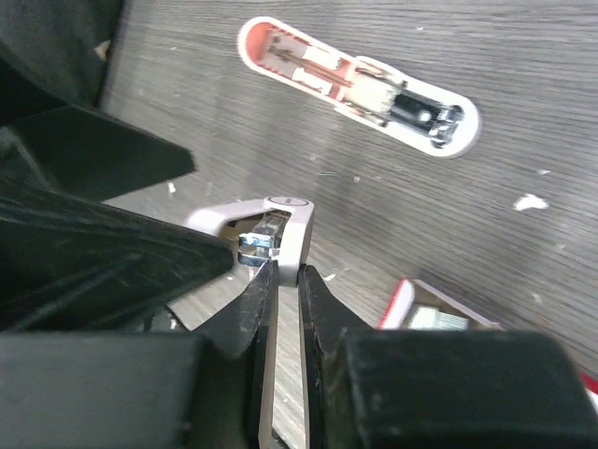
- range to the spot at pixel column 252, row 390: 5.8 centimeters
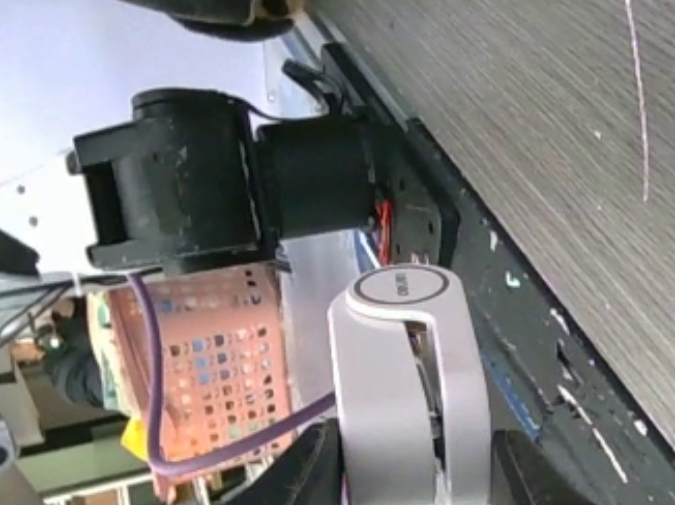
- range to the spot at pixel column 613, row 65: 24.1 centimeters
